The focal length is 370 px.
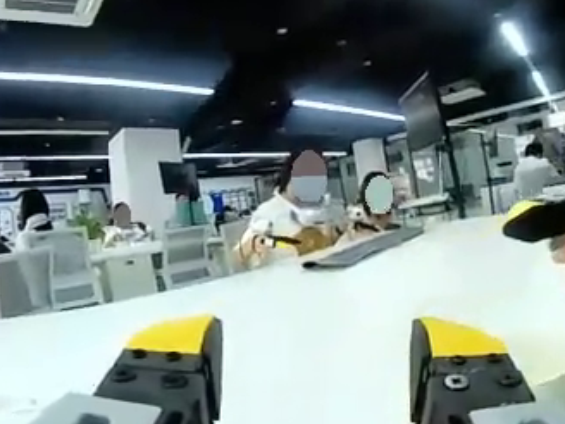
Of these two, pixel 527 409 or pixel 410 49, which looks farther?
pixel 410 49

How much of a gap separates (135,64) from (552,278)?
13.658ft

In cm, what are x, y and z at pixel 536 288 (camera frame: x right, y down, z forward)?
(45.7, 16.1, 54.6)

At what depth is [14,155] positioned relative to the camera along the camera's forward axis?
4.91 metres

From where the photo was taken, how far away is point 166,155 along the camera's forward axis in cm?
617.9

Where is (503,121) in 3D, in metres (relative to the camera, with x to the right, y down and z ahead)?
(3.541, -1.367, 4.955)

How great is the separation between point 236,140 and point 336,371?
18.643 ft

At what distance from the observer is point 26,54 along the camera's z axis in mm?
2845

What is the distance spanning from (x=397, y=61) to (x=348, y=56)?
0.75 metres

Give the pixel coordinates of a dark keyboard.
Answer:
(364, 247)

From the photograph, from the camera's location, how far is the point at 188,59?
3.75 m

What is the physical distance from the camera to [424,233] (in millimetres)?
1559

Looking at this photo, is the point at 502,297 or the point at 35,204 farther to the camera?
the point at 35,204

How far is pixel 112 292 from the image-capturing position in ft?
9.31

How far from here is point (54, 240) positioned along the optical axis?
6.776 feet

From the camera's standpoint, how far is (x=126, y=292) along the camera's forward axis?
289.2 centimetres

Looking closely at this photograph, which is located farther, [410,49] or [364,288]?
[410,49]

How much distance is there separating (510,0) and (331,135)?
11.394ft
